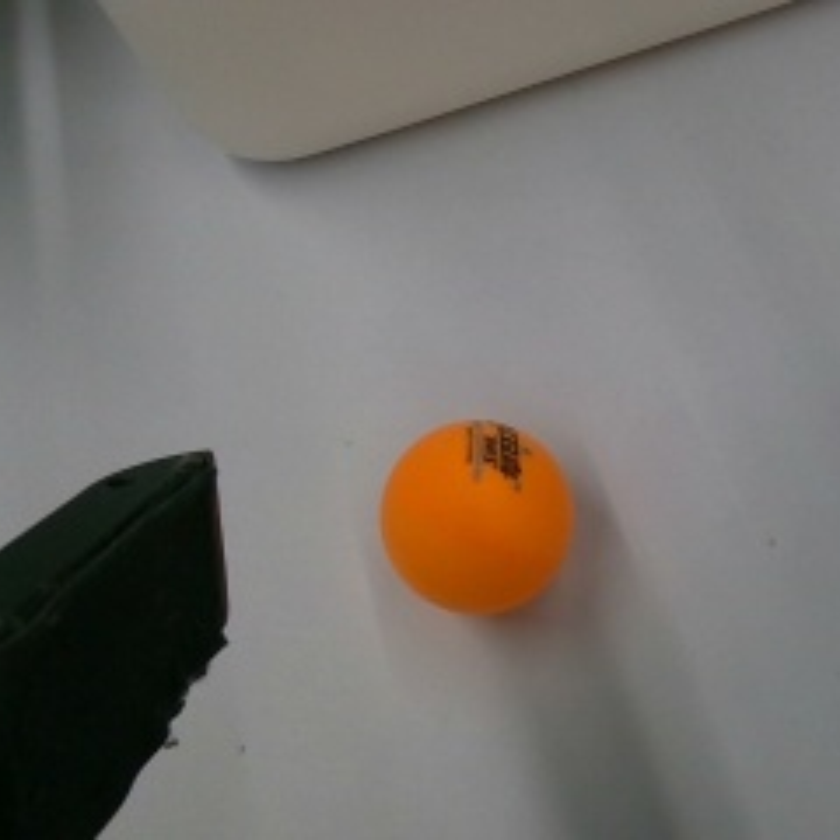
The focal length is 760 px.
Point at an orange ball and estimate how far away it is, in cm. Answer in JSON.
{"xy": [477, 505], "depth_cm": 14.4}
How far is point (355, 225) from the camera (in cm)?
22.0
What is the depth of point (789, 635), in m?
0.168
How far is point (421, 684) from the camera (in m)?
0.169
